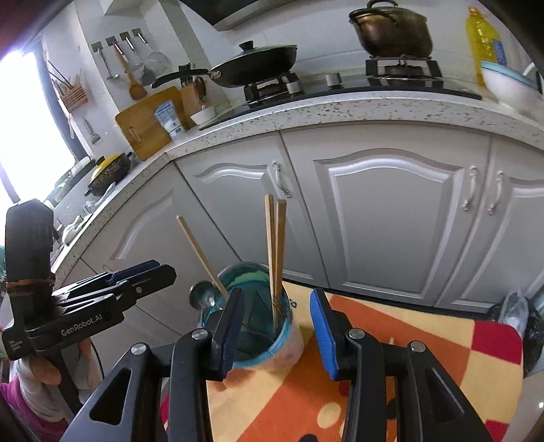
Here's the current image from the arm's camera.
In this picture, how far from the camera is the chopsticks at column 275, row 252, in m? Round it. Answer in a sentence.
From the lens, the chopsticks at column 275, row 252 is about 0.20 m away.
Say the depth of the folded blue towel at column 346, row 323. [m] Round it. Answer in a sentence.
I can't answer that: there isn't a folded blue towel in the photo.
